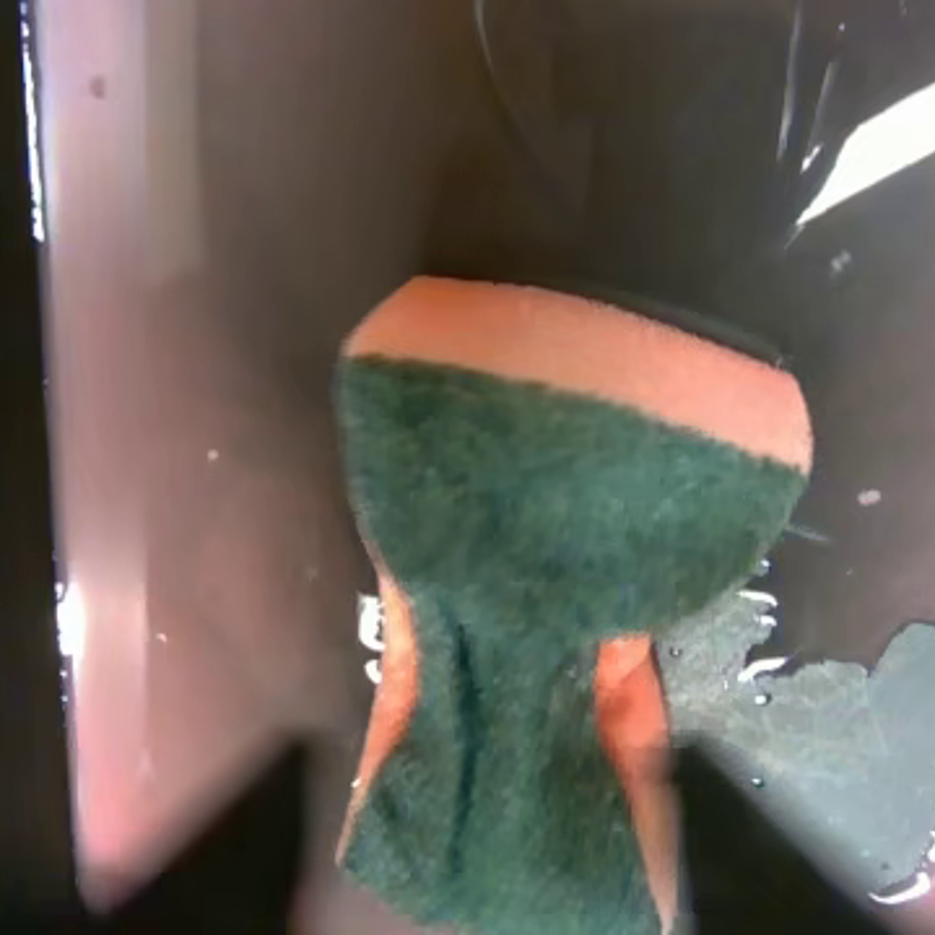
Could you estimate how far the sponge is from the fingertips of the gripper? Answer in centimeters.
3.8 centimetres
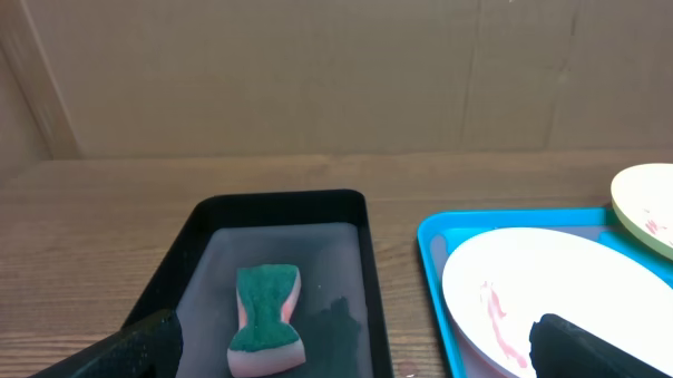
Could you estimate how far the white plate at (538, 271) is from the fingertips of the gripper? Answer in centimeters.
30.9 centimetres
